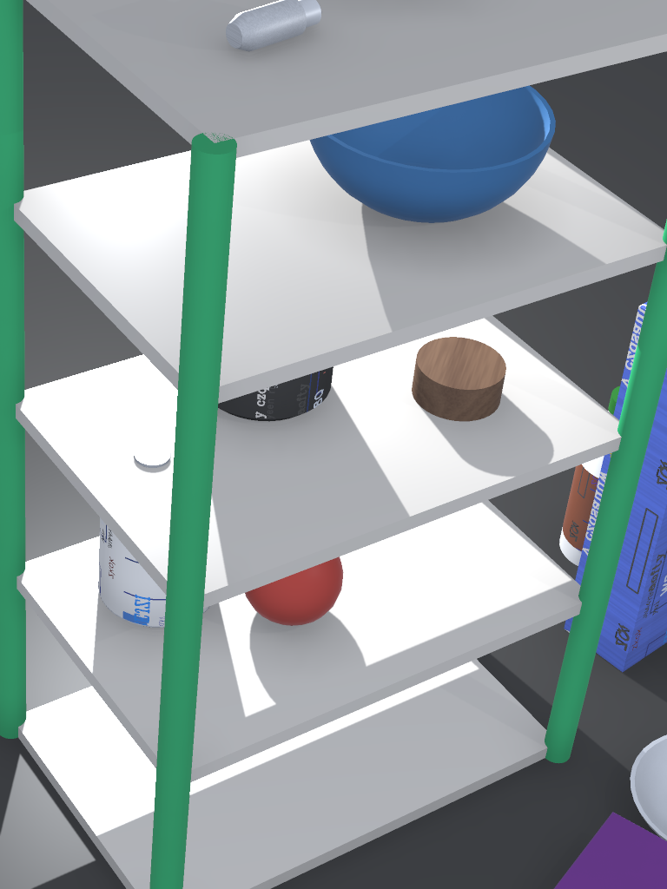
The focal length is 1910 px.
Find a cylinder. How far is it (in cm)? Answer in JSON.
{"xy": [458, 378], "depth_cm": 113.6}
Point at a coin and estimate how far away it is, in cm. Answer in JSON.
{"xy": [152, 455], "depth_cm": 108.6}
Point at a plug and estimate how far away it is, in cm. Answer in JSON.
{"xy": [272, 23], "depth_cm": 89.6}
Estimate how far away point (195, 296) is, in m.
0.87
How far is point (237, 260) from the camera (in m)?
1.01
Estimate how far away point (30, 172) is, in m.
1.87
